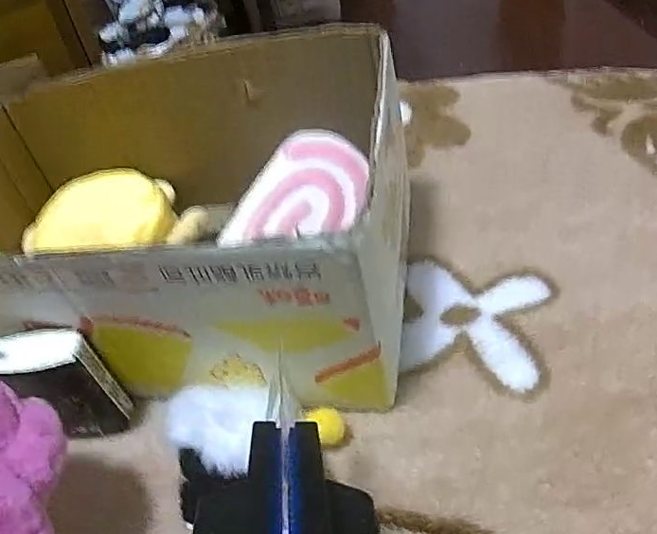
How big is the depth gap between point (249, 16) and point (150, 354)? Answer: 124.2 centimetres
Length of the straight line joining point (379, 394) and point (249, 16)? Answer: 146.1 centimetres
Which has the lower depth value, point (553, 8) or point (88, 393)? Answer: Point (88, 393)
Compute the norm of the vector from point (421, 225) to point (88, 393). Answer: 19.6 centimetres
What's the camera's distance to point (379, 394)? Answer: 24.0 centimetres
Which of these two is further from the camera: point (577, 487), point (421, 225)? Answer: Point (421, 225)
